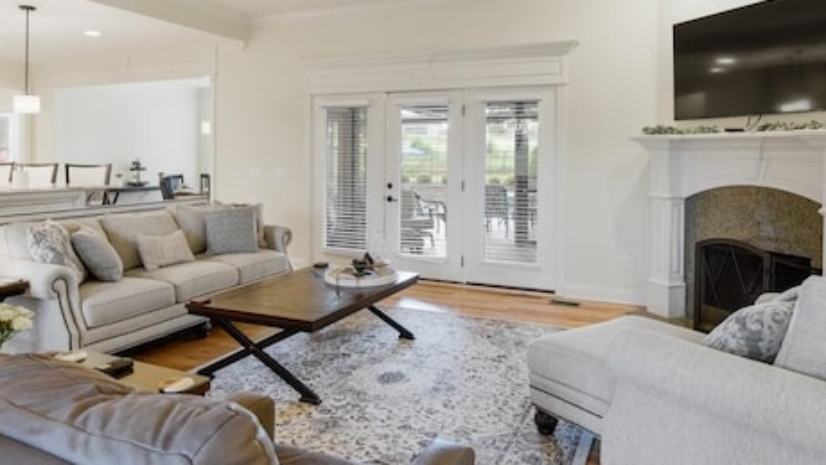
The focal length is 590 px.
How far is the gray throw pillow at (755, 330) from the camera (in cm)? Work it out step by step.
Opposite edges: (706, 336), (776, 357)
Actual size ≈ 24.5 cm
Size in pixels = √((776 - 706)² + (357 - 336)²) = 73 px
Depth = focal length × actual size / size in pixels = 590 × 24.5 / 73 = 198.0 cm
